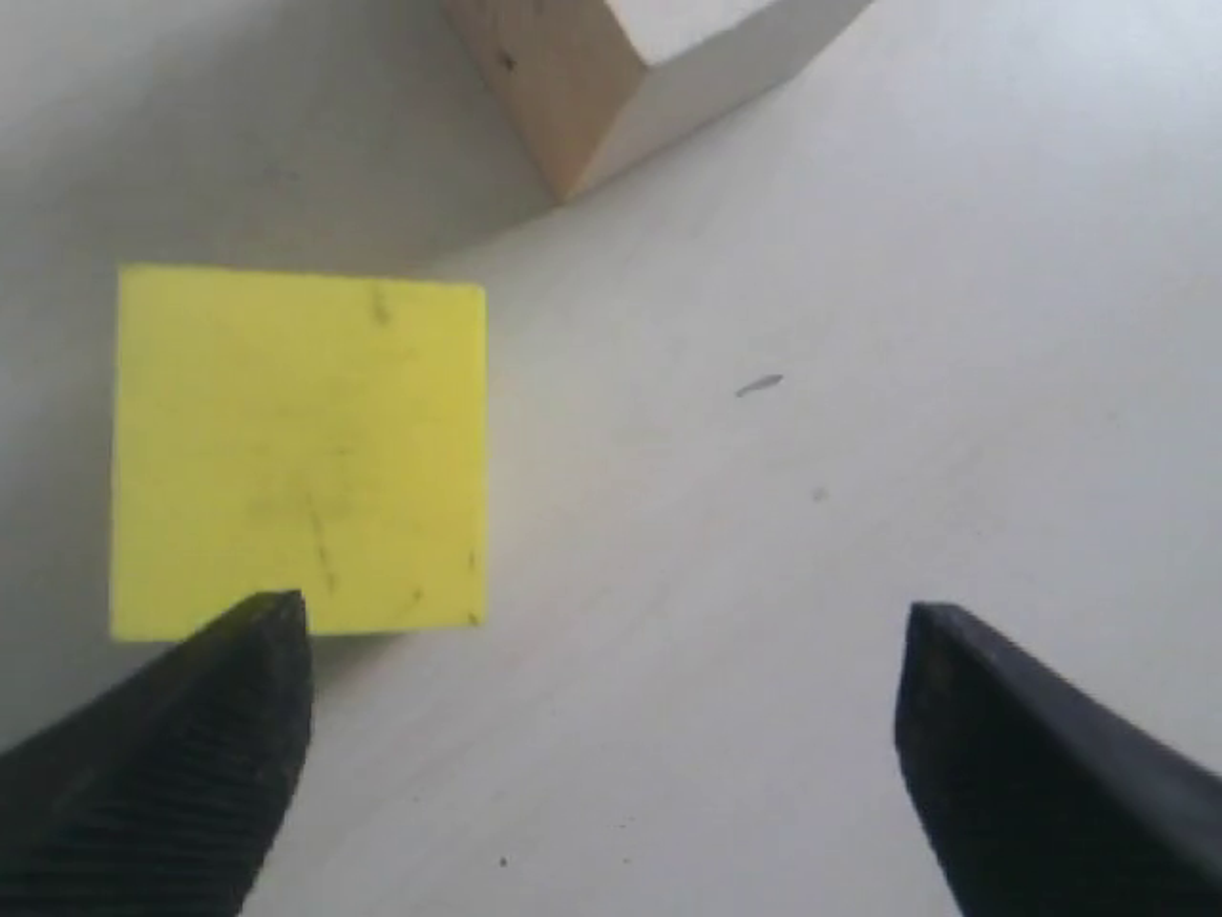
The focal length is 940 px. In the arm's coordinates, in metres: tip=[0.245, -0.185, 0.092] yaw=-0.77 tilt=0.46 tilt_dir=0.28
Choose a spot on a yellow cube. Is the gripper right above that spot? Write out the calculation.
Yellow cube: pixel (298, 415)
Spot straight below the gripper: (504, 563)
Gap right in the image ≈ -0.043 m
Gap up in the image ≈ 0.033 m
Image right, in the arm's axes = (cos(yaw), sin(yaw)) = (cos(-0.77), sin(-0.77)) = (0.718, -0.696)
Image up, in the arm's axes = (-sin(yaw), cos(yaw)) = (0.696, 0.718)
Move = gap right * image right + gap up * image up = -0.043 * (0.718, -0.696) + 0.033 * (0.696, 0.718) = (-0.008, 0.054) m
Target = tip + move = (0.245, -0.185) + (-0.008, 0.054) = (0.237, -0.131) m
Length of the move = sqrt((-0.008)^2 + 0.054^2) = 0.055 m
Lined up (within 0.02 m)? 0.055 >= 0.02, so no
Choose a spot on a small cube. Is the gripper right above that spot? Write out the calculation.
Small cube: pixel (600, 81)
Spot straight below the gripper: (504, 563)
Gap right in the image ≈ 0.009 m
Gap up in the image ≈ 0.095 m
Image right, in the arm's axes = (cos(yaw), sin(yaw)) = (cos(-0.77), sin(-0.77)) = (0.718, -0.696)
Image up, in the arm's axes = (-sin(yaw), cos(yaw)) = (0.696, 0.718)
Move = gap right * image right + gap up * image up = 0.009 * (0.718, -0.696) + 0.095 * (0.696, 0.718) = (0.073, 0.062) m
Target = tip + move = (0.245, -0.185) + (0.073, 0.062) = (0.318, -0.123) m
Length of the move = sqrt(0.073^2 + 0.062^2) = 0.096 m
Lined up (within 0.02 m)? 0.096 >= 0.02, so no
